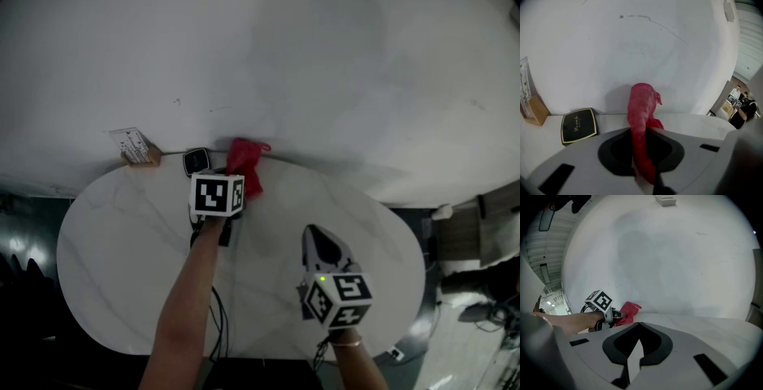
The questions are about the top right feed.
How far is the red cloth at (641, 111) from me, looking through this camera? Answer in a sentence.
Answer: The distance between the camera and the red cloth at (641, 111) comes out to 99 mm.
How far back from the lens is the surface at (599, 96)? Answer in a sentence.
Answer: The distance between the lens and the surface at (599, 96) is 103 mm.
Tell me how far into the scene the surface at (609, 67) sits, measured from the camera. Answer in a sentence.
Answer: In camera coordinates, the surface at (609, 67) has a depth of 83 mm.
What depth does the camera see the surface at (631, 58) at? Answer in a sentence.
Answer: The camera sees the surface at (631, 58) at a depth of 87 mm.
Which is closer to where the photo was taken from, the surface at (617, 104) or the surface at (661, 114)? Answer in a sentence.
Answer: Out of the surface at (617, 104) and the surface at (661, 114), closest to the camera is the surface at (617, 104).
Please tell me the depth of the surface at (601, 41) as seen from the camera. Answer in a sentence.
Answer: From the viewpoint of this photo, the surface at (601, 41) is 60 mm away.
